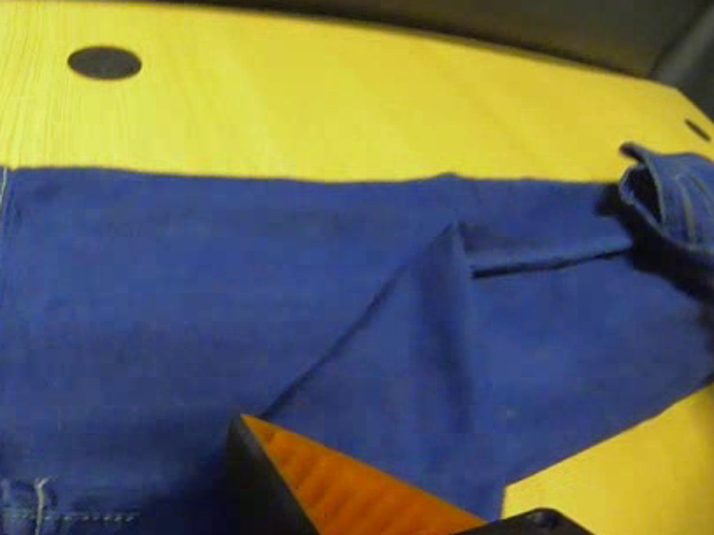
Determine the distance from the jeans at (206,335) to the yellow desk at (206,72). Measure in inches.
about 10.3 in
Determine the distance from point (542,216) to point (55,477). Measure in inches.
about 12.7 in
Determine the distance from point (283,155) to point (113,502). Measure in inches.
about 9.8 in
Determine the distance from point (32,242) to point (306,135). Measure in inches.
about 8.0 in
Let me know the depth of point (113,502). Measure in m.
about 0.154 m
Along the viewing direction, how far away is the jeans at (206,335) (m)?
about 0.215 m
